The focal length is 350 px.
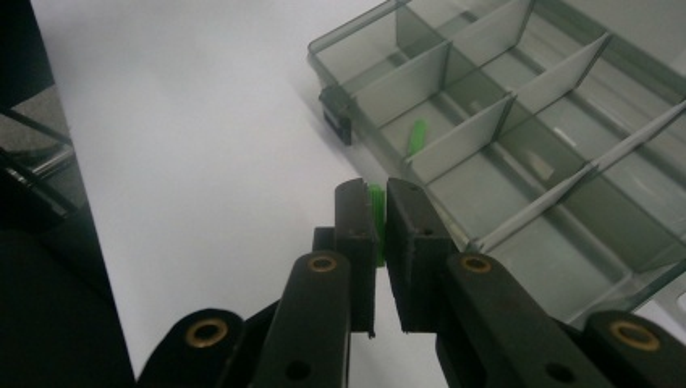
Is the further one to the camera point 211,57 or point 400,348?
point 211,57

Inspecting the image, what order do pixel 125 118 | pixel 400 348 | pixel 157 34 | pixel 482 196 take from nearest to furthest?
pixel 400 348, pixel 482 196, pixel 125 118, pixel 157 34

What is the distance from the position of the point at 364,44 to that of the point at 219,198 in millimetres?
134

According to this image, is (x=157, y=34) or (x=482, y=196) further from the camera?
(x=157, y=34)

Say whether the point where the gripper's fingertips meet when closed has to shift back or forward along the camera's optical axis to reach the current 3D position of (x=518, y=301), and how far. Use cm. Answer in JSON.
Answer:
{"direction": "back", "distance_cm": 5.2}

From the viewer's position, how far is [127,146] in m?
0.251

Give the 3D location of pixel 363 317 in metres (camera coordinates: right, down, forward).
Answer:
(0.005, 0.027, 0.078)

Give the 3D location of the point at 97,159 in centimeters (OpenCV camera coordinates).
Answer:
(-17.5, -2.5, 25.1)

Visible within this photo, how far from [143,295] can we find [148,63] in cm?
18.7

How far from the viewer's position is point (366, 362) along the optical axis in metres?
0.169

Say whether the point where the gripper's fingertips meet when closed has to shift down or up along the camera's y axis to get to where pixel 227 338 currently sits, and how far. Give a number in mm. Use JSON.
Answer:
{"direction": "down", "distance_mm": 16}

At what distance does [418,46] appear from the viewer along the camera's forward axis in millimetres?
220

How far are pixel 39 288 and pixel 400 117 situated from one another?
0.828ft

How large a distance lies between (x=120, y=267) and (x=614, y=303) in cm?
26.5

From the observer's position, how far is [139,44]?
0.964 ft

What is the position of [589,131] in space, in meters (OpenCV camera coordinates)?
(0.141, -0.035, 0.200)

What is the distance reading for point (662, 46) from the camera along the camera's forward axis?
8.46 inches

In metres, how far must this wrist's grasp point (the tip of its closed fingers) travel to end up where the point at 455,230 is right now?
0.053

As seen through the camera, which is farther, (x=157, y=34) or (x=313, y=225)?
(x=157, y=34)

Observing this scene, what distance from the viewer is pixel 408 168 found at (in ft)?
0.540

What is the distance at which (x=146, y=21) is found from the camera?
30.4cm

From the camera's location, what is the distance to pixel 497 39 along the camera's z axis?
0.709 ft

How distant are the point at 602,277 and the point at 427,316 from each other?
13.9cm

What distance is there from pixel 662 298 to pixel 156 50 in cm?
36.6

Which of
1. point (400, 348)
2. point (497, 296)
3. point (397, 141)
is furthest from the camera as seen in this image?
point (397, 141)

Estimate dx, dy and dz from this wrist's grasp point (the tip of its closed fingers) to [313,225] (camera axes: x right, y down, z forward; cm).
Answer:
(-2.6, 1.2, 9.1)

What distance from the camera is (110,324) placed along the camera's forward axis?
0.689 feet
